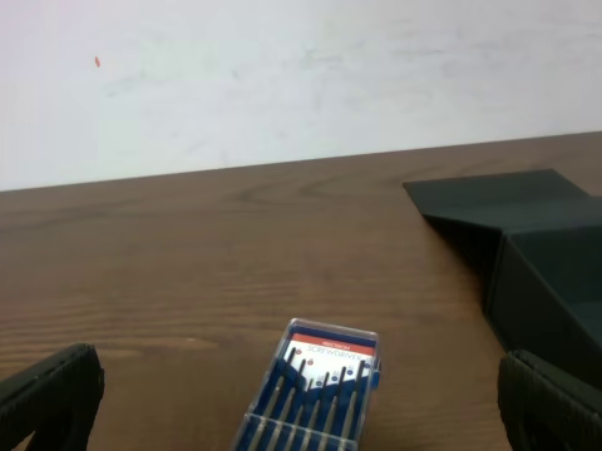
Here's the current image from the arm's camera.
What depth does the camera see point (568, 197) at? 45.7 cm.
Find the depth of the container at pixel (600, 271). 30.7 cm.
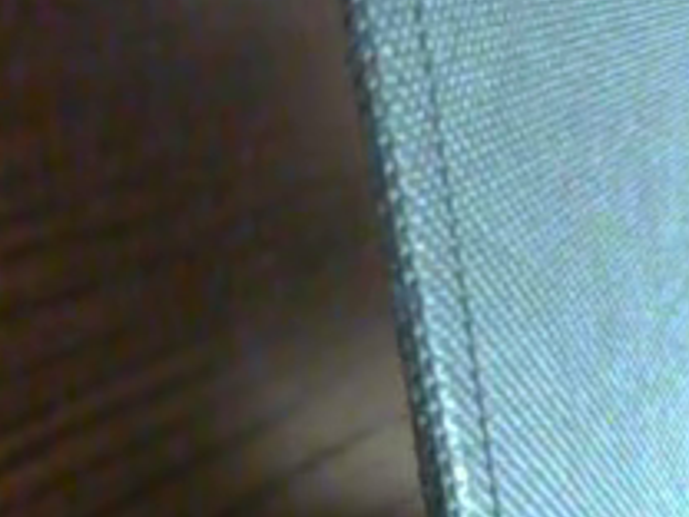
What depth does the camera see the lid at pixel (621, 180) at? 11.9 cm.
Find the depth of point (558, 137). 10.8 cm.
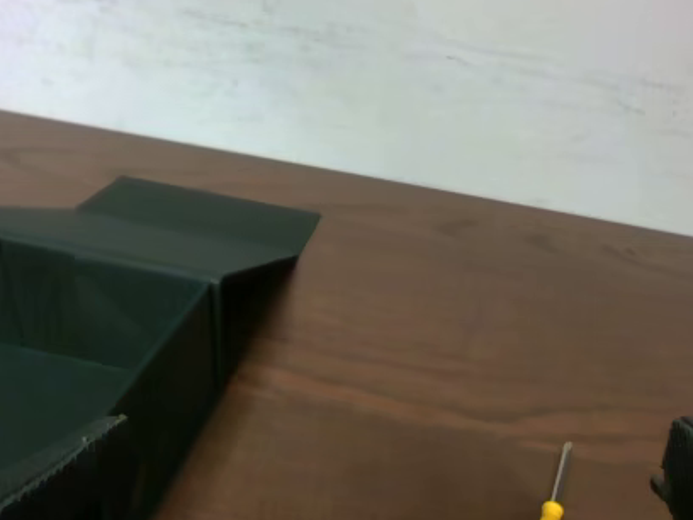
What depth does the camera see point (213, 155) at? 62.2 cm.
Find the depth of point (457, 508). 27.7 cm.
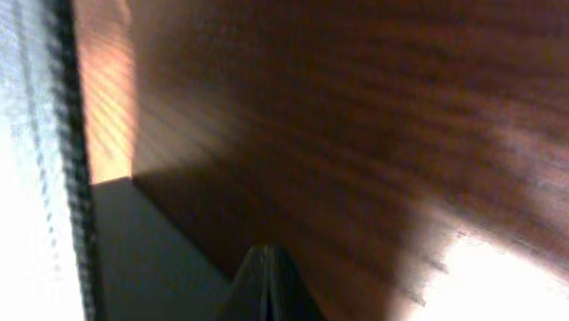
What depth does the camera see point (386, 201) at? 10.8 cm.
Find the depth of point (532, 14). 7.3 cm.
